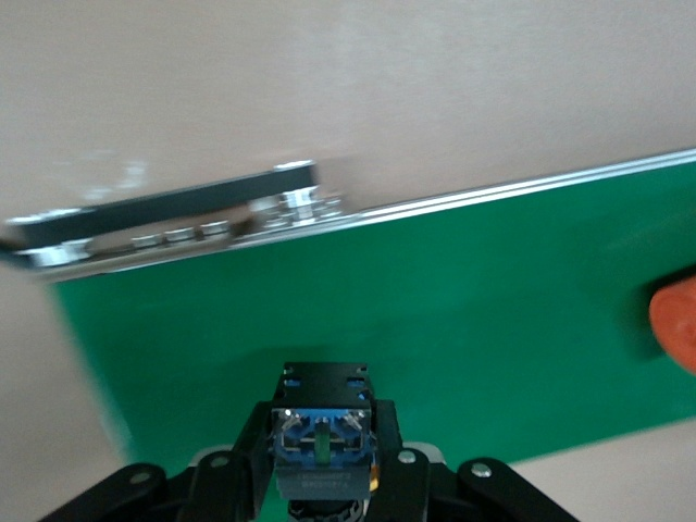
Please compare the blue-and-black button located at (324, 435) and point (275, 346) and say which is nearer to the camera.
the blue-and-black button located at (324, 435)

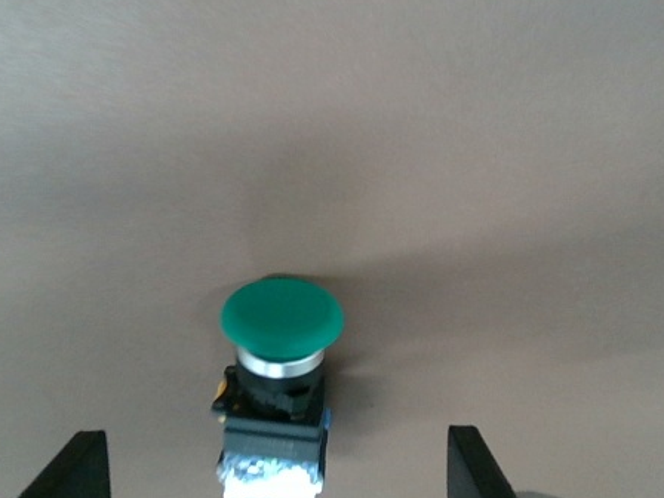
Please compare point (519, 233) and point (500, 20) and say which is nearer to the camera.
point (500, 20)

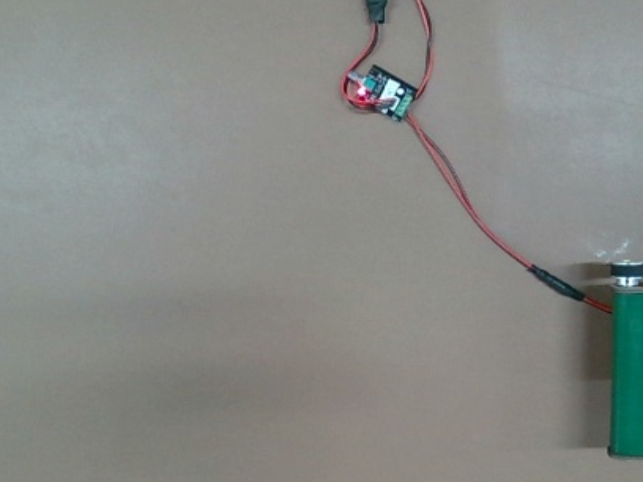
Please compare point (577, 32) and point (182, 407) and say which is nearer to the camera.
point (577, 32)

